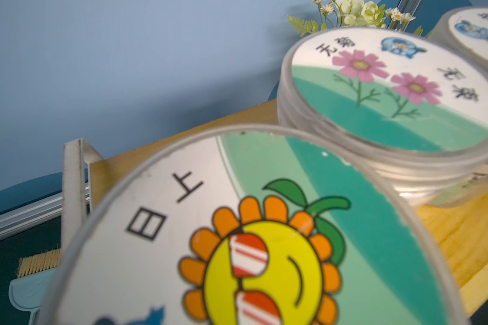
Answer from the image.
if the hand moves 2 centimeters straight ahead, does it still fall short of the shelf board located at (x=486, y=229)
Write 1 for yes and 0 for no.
1
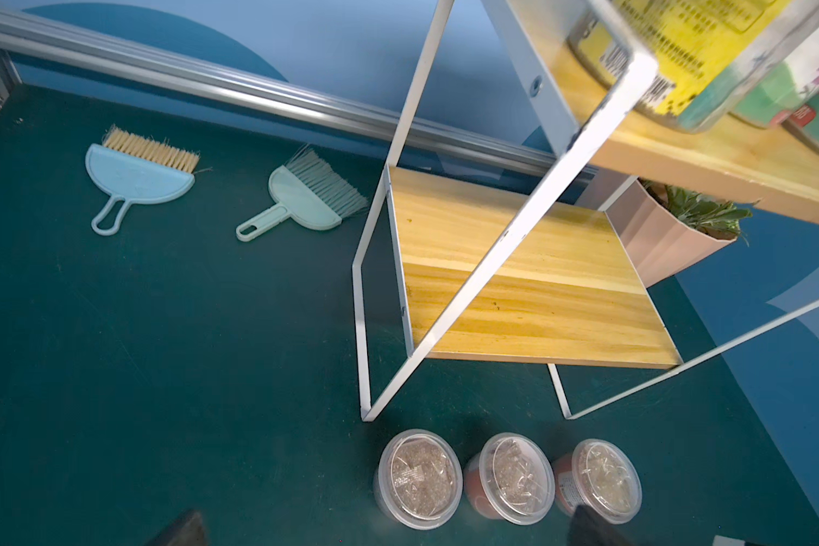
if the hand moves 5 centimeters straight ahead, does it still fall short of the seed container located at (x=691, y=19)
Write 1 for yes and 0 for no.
1
